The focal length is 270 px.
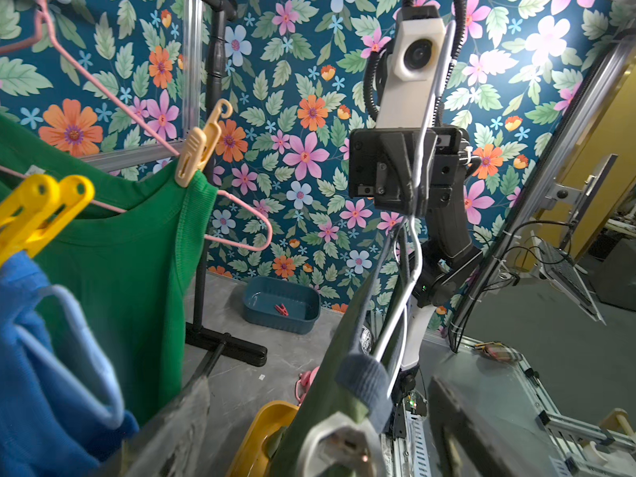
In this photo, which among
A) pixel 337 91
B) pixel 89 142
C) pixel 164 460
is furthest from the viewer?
pixel 337 91

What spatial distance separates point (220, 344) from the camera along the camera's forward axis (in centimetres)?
70.8

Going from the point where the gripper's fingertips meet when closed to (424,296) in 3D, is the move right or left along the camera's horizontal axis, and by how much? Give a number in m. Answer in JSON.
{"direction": "right", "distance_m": 0.206}

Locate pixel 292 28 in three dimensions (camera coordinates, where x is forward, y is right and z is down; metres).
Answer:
(0.724, -0.068, -0.530)

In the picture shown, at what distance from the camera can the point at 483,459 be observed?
64 millimetres

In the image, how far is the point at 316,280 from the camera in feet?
3.375

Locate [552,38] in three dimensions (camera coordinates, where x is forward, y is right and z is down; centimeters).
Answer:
(63.7, 56.9, -45.3)

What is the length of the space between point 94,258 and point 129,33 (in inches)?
21.89

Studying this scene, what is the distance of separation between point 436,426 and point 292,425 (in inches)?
1.89

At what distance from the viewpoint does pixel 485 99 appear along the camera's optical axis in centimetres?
70.8

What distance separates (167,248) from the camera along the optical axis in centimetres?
25.9

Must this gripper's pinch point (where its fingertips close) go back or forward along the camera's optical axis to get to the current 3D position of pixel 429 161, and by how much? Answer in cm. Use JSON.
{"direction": "forward", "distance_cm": 12.8}

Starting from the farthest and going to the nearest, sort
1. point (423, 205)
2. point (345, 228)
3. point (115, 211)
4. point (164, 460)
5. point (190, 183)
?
point (345, 228)
point (115, 211)
point (190, 183)
point (423, 205)
point (164, 460)

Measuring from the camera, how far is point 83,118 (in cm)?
53.8

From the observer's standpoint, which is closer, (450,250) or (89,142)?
(450,250)

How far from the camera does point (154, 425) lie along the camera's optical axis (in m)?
0.070

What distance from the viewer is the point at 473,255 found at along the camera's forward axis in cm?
48.6

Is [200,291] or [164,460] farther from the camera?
[200,291]

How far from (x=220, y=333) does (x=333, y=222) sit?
1.560 ft

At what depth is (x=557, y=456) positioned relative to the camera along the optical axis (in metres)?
0.691

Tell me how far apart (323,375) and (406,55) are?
0.722 feet

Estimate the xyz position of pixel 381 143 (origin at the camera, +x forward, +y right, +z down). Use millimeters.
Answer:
(236, 56, -79)

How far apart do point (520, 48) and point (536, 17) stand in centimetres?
5.9

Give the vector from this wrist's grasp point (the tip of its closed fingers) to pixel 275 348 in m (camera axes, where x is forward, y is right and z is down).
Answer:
(0.688, -0.126, 0.252)

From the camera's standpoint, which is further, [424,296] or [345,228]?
[345,228]

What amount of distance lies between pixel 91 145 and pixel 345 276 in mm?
790

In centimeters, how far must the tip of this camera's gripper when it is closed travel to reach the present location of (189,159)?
19.9
